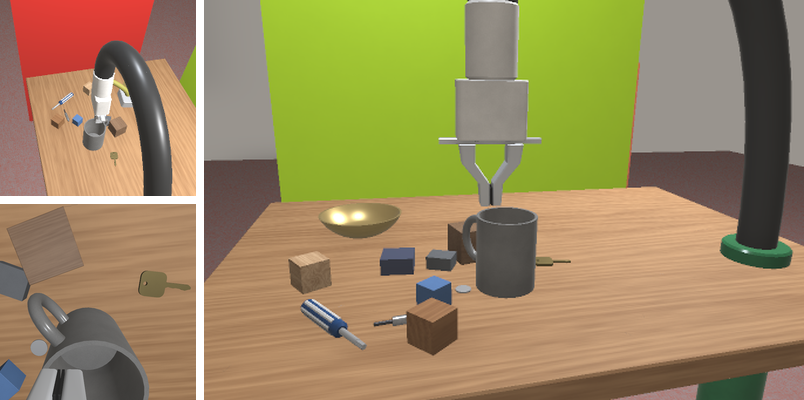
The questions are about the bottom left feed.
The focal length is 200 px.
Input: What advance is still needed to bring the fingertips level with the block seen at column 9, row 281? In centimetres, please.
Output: About 8.1 centimetres, forward only.
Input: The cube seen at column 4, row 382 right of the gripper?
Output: nope
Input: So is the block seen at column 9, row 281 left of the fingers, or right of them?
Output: Easy: left.
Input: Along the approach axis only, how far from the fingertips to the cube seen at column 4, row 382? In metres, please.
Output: Close to 0.070 metres.
